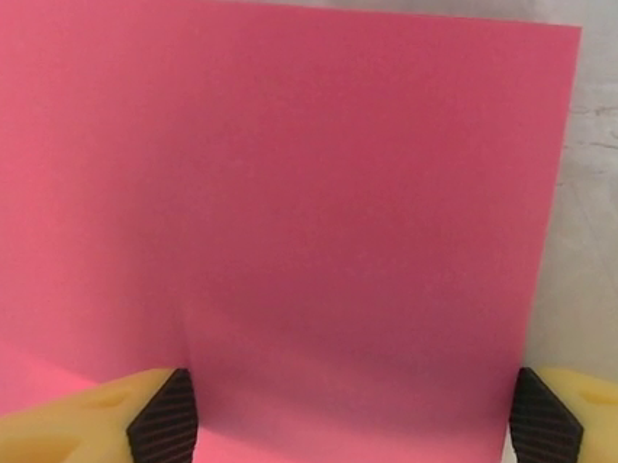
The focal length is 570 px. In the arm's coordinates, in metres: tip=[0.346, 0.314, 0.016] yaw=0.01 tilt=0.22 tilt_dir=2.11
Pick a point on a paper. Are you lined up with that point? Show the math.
Paper: pixel (287, 202)
Where the gripper would land: (353, 395)
Gap right in the picture ≈ -0.010 m
Gap up in the picture ≈ 0.033 m
Picture right, in the arm's axes = (cos(yaw), sin(yaw)) = (cos(0.01), sin(0.01)) = (1.000, 0.010)
Picture up, in the arm's axes = (-sin(yaw), cos(yaw)) = (-0.010, 1.000)
Move = gap right * picture right + gap up * picture up = -0.010 * (1.000, 0.010) + 0.033 * (-0.010, 1.000) = (-0.010, 0.033) m
New position = tip + move = (0.346, 0.314) + (-0.010, 0.033) = (0.336, 0.347) m
Distance to move = sqrt((-0.010)^2 + 0.033^2) = 0.034 m
Lined up (within 0.02 m)? 0.034 >= 0.02, so no
